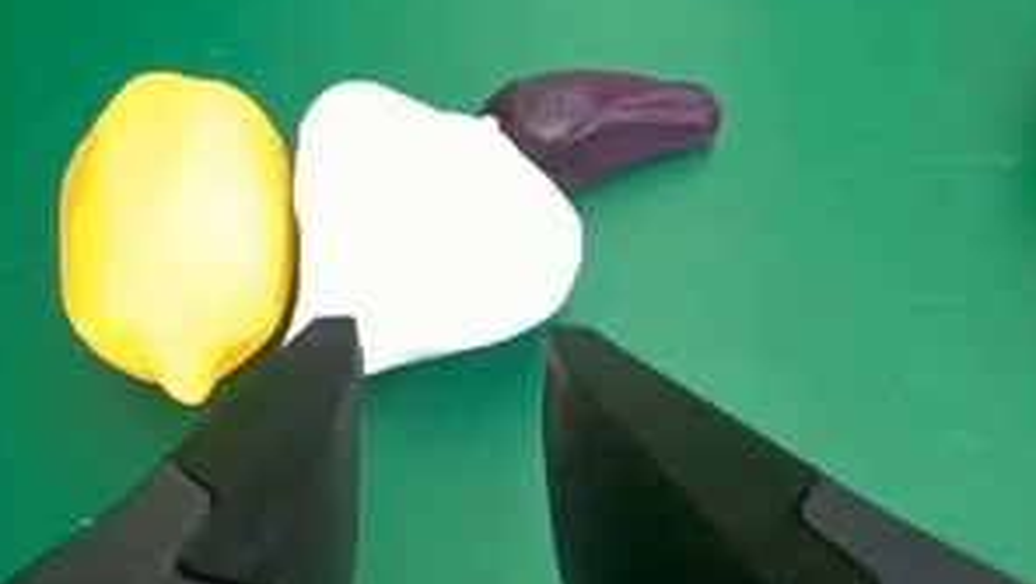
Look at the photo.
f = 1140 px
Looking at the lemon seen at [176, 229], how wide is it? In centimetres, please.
About 4.6 cm, judging by the image.
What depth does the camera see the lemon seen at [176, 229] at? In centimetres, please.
It's about 21.1 cm away.
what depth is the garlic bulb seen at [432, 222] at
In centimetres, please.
Estimated at 20.9 cm.
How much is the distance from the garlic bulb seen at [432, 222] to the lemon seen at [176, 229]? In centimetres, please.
That's roughly 4.7 cm.
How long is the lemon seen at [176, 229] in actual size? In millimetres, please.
around 65 mm
